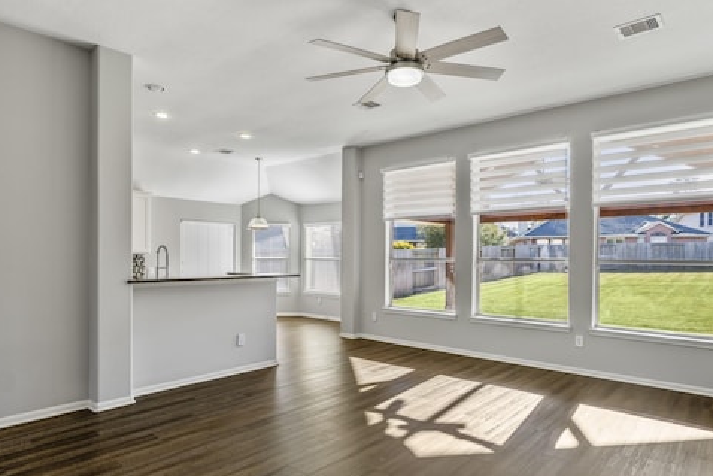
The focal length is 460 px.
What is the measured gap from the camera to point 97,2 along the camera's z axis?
3214 mm

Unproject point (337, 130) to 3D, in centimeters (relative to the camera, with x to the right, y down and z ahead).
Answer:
(-25, -145, 632)

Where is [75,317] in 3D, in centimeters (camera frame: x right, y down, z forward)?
(-233, 66, 381)

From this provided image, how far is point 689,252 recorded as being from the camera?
4426mm

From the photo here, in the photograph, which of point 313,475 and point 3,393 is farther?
point 3,393

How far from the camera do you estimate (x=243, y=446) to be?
3.07m

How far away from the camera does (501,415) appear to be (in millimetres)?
3665

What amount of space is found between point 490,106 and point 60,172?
428cm

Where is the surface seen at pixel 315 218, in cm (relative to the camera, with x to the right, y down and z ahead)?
(-90, -41, 1017)

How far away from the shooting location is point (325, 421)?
3532mm

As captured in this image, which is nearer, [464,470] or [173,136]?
[464,470]

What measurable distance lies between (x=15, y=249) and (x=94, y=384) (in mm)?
1228

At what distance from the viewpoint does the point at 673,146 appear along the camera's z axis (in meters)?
4.51

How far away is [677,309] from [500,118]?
2865mm

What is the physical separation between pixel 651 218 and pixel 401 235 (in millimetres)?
3279

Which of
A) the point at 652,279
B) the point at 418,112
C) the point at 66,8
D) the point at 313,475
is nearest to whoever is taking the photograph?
the point at 313,475

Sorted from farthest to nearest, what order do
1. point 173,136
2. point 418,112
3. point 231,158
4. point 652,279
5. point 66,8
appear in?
1. point 231,158
2. point 173,136
3. point 418,112
4. point 652,279
5. point 66,8

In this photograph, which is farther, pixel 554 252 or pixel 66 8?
pixel 554 252

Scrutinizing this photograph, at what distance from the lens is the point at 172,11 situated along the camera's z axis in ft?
10.9

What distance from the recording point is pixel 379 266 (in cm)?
700

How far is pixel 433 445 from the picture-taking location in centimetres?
309

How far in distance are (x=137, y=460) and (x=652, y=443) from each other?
3.46 m

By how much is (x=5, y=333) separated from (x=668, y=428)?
199 inches
